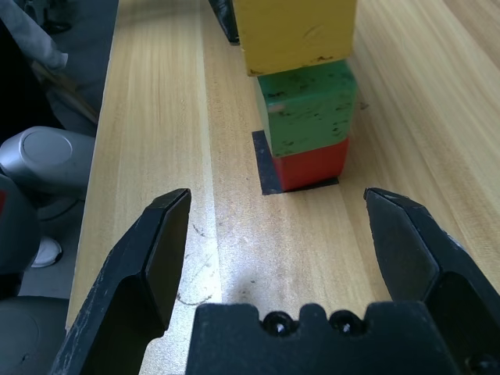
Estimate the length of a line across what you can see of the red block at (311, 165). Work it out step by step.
True size: about 4.2 cm
Edges: (277, 175), (345, 157)
Apparent size = sqrt((345 - 277)^2 + (175 - 157)^2) = 70 px
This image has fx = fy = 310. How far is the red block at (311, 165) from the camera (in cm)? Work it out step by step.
Distance from the camera = focal length * true size / apparent size = 310 * 4.2 / 70 = 18.6 cm
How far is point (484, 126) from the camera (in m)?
0.20
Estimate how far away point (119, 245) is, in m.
0.09
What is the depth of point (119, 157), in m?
0.24
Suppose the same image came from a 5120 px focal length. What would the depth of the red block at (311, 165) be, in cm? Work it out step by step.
Distance from the camera = focal length * true size / apparent size = 5120 * 4.2 / 70 = 307.2 cm
